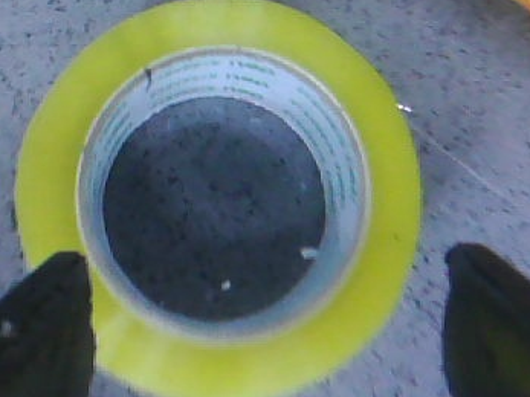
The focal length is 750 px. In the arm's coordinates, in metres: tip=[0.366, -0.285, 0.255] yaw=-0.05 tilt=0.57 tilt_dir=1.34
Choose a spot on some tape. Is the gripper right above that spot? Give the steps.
Tape: at (258, 54)
Spot straight below the gripper: (207, 303)
Gap right in the image ~ 0.009 m
Gap up in the image ~ 0.073 m
Image right, in the arm's axes = (cos(yaw), sin(yaw)) = (cos(-0.05), sin(-0.05)) = (0.999, -0.050)
Image up, in the arm's axes = (-sin(yaw), cos(yaw)) = (0.050, 0.999)
Move = gap right * image right + gap up * image up = 0.009 * (0.999, -0.050) + 0.073 * (0.050, 0.999) = (0.013, 0.072) m
Goal = tip + move = (0.366, -0.285) + (0.013, 0.072) = (0.379, -0.213) m
Distance to move = sqrt(0.013**2 + 0.072**2) = 0.073 m
Lined up (within 0.02 m)? 0.073 >= 0.02, so no
